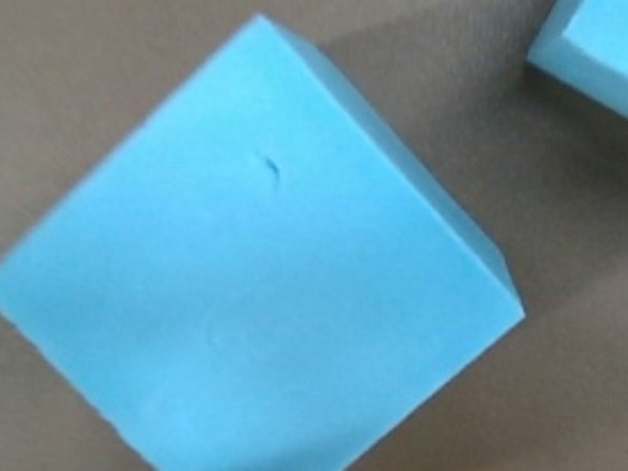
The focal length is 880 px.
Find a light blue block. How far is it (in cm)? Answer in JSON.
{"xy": [258, 283], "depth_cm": 13.3}
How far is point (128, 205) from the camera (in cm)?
13.2
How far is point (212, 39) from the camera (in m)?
0.181
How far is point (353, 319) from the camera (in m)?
0.134
